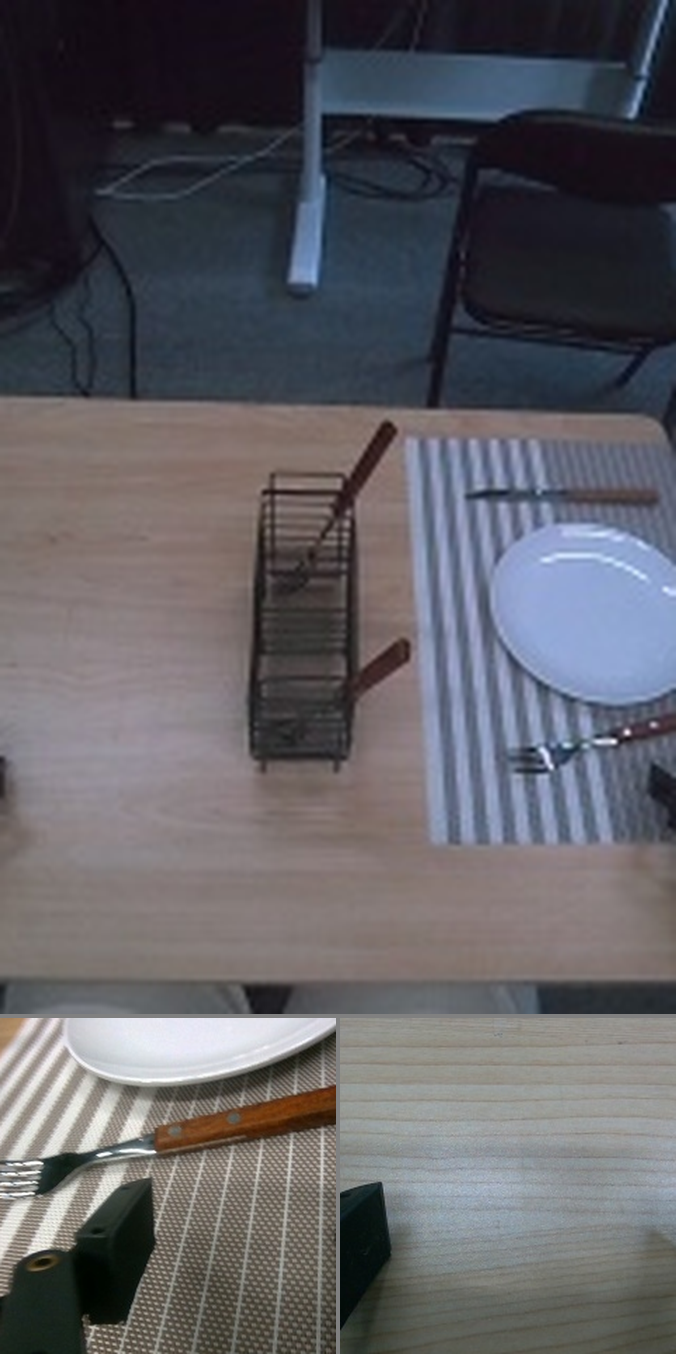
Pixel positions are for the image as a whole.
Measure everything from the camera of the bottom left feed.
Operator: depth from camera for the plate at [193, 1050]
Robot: That's 6.9 in.
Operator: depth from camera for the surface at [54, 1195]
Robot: That's 6.2 in.
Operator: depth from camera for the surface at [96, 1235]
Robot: That's 2.8 in.
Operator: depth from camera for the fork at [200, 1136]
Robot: That's 5.2 in.
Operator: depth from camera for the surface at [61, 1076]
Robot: That's 8.5 in.
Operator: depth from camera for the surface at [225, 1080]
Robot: That's 6.3 in.
